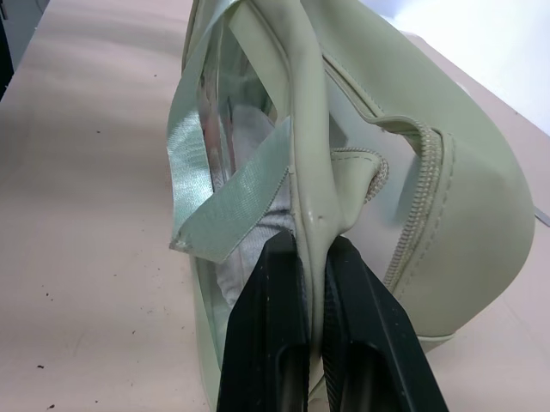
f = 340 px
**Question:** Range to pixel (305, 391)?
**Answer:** 6.2 cm

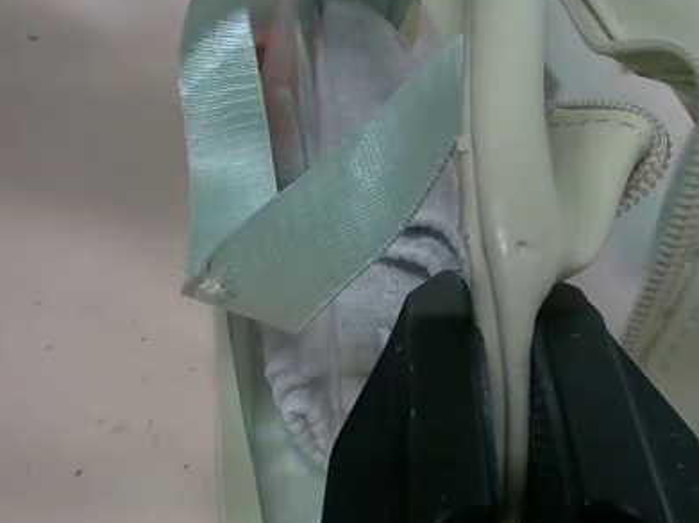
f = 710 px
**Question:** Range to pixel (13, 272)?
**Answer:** 21.4 cm

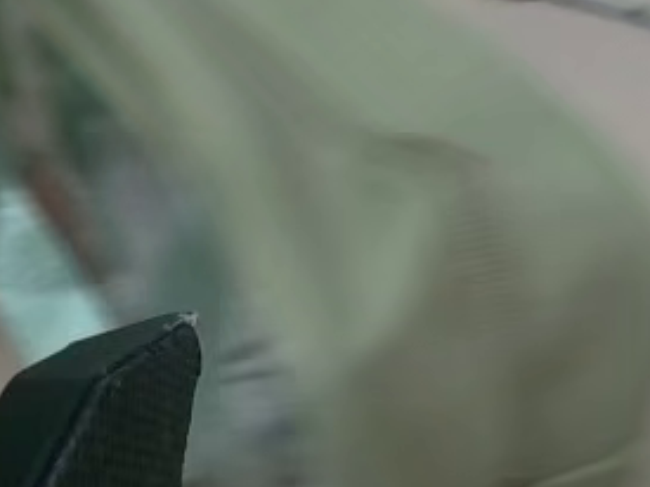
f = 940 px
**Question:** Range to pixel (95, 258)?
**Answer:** 26.4 cm

